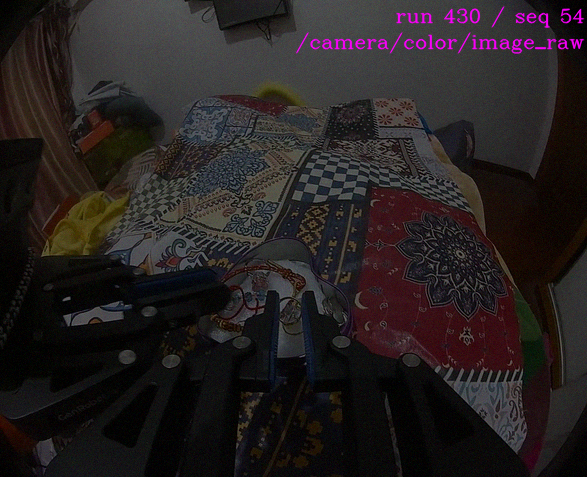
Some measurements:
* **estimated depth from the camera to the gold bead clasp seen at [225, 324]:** 14 cm.
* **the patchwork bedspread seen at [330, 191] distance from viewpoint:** 26 cm.
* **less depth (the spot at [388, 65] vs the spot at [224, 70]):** The spot at [388, 65].
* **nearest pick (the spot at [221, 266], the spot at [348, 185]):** The spot at [221, 266].
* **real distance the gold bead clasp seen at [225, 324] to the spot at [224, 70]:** 148 cm.
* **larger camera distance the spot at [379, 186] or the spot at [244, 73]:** The spot at [244, 73].
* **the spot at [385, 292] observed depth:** 16 cm.
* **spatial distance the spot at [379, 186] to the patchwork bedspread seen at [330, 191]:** 6 cm.
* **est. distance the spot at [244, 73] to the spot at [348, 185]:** 129 cm.
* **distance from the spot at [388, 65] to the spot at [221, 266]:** 135 cm.
